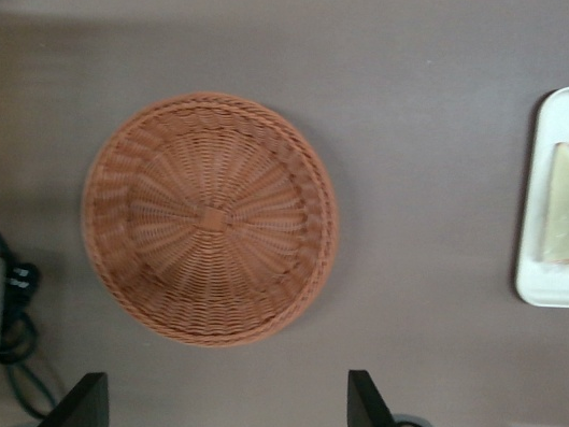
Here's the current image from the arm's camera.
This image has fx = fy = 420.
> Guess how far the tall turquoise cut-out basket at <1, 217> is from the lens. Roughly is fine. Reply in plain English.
I can't see the tall turquoise cut-out basket here.
> how far away is the surface at <326, 165> from the camera in this shot
Roughly is fine. Reply in plain English.
The distance from the camera to the surface at <326, 165> comes out to 51cm.
> Give the depth of the basket at <210, 218> relative to the camera. Roughly is fine. Reply in plain English.
Relative to the camera, the basket at <210, 218> sits at a depth of 51cm.
> what depth is the surface at <110, 264> at
Roughly is fine. Reply in plain English.
The surface at <110, 264> sits 49cm from the camera.
